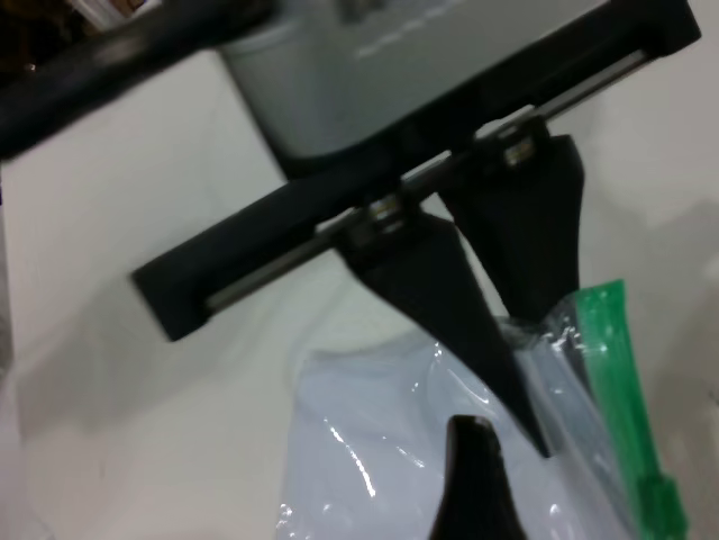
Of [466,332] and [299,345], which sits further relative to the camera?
[299,345]

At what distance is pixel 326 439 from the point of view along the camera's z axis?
0.320 meters

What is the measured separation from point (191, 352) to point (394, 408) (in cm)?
14.0

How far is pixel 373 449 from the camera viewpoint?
30.5cm

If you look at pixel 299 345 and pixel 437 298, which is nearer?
pixel 437 298

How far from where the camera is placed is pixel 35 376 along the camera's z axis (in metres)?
0.456

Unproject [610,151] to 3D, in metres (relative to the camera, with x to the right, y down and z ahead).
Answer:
(0.116, -0.056, 0.310)

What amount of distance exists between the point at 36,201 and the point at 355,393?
36.5 centimetres

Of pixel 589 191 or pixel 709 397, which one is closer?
pixel 709 397

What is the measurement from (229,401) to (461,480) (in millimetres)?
276

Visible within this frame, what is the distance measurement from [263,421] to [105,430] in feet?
0.378

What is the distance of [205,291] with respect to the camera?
16.1 cm

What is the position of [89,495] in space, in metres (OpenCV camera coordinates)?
(-0.147, 0.122, 0.384)

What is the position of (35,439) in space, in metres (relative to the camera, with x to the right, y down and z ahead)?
(-0.197, 0.102, 0.428)

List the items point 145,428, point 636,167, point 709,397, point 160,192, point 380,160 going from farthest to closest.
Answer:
point 160,192
point 145,428
point 636,167
point 709,397
point 380,160

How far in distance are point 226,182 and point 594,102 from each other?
229 mm

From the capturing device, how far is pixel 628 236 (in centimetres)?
28.7

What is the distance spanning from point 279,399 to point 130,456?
0.100m

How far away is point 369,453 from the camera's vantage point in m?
0.305

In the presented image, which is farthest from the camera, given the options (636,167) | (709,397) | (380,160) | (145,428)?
(145,428)

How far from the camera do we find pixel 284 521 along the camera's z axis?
31.2 centimetres

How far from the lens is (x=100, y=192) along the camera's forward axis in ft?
1.683

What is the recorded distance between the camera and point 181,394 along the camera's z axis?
1.249 feet
